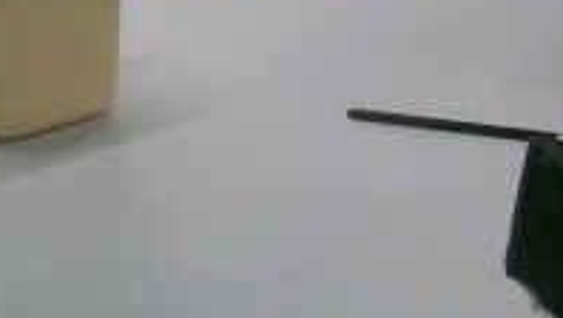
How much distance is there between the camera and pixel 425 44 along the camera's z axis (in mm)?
476

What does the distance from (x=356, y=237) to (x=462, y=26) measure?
0.940 ft

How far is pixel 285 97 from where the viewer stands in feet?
1.245

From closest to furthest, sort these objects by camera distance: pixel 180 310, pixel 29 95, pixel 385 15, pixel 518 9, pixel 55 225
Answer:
pixel 180 310 → pixel 55 225 → pixel 29 95 → pixel 385 15 → pixel 518 9

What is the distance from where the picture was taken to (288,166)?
32.1cm

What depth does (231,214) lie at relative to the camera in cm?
28.3

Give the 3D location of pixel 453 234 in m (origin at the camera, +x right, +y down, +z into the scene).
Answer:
(0.074, 0.033, 0.298)

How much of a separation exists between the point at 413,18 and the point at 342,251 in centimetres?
29.4

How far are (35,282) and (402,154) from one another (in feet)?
0.664

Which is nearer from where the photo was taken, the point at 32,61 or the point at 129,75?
the point at 32,61

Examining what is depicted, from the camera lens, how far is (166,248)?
25.7 centimetres

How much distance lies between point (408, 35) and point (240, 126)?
19.6 cm

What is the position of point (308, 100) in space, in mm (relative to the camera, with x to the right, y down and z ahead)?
(14, -35, 379)

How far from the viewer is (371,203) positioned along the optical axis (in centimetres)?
30.7

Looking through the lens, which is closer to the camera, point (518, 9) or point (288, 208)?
point (288, 208)

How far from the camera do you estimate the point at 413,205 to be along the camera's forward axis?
12.27 inches

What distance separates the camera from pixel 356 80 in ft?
1.351

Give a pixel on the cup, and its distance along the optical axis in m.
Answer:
[21,7], 0.256 m
